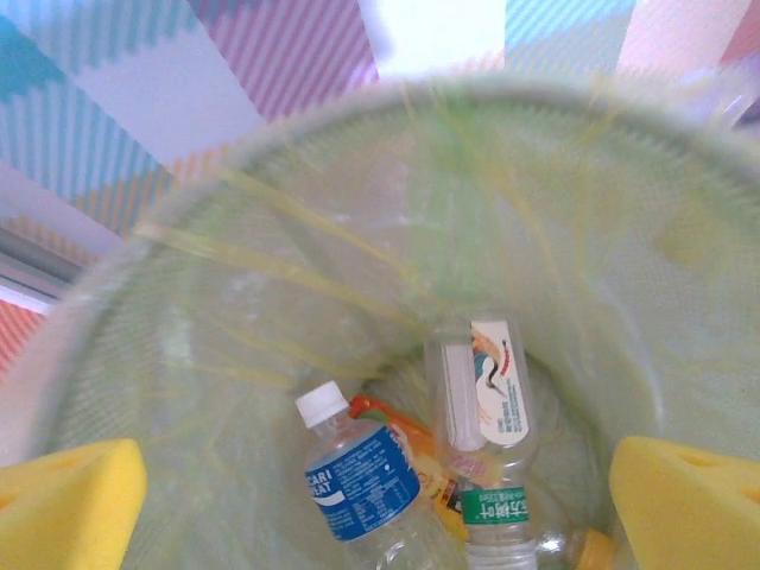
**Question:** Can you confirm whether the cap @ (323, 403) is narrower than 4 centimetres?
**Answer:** Yep.

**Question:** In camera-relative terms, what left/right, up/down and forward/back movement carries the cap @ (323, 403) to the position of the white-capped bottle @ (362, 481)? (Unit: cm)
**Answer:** 2.6 centimetres to the right, then 4.1 centimetres down, then 2.4 centimetres back.

